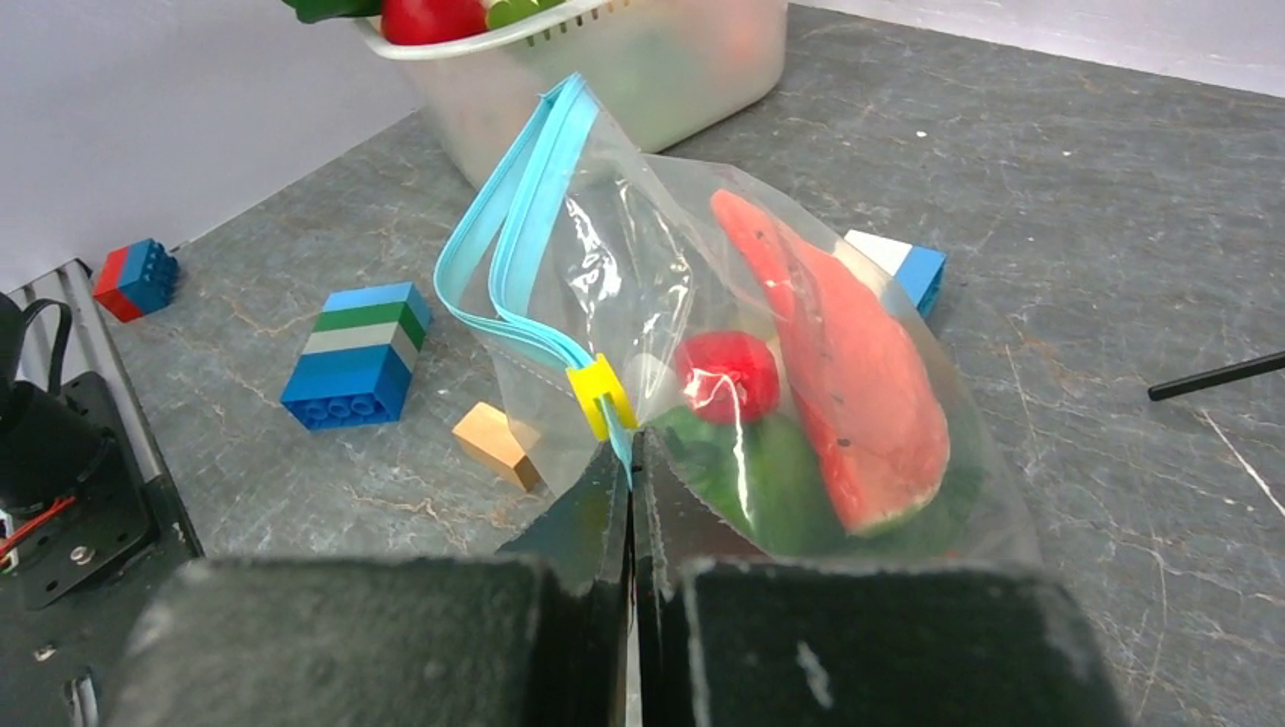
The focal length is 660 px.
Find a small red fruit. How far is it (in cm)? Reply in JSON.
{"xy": [725, 362], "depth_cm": 18.7}
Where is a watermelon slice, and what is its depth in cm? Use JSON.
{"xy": [872, 417], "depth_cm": 21.0}
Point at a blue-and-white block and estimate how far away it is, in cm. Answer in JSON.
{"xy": [912, 264], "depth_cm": 36.7}
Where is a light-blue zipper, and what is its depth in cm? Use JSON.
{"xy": [569, 106], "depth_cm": 19.9}
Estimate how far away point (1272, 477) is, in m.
0.29
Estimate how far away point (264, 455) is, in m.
0.41
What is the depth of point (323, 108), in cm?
70.1
